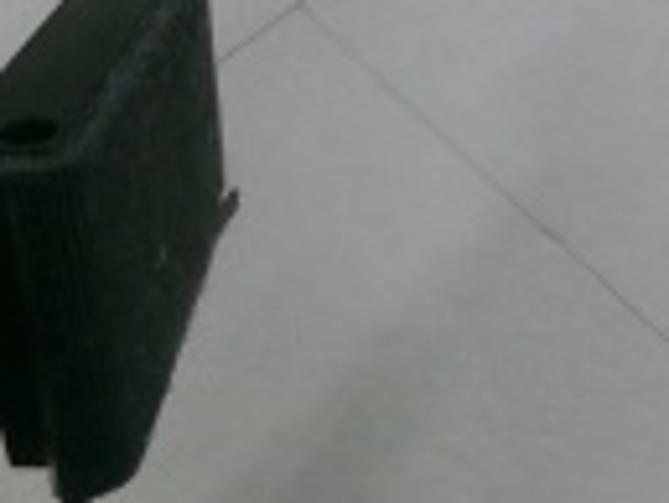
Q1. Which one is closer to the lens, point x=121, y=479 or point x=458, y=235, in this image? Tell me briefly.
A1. Measured from the camera, the closer of point x=121, y=479 and point x=458, y=235 is point x=121, y=479.

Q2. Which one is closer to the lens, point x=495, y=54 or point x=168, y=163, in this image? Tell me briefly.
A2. Measured from the camera, the closer of point x=495, y=54 and point x=168, y=163 is point x=168, y=163.

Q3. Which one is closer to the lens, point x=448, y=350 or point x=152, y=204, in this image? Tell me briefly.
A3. Measured from the camera, the closer of point x=448, y=350 and point x=152, y=204 is point x=152, y=204.

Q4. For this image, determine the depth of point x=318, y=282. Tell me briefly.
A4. Along the camera's viewing axis, point x=318, y=282 is 154 millimeters out.

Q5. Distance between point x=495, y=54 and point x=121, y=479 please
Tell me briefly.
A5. Point x=495, y=54 and point x=121, y=479 sit about 97 millimeters from each other.

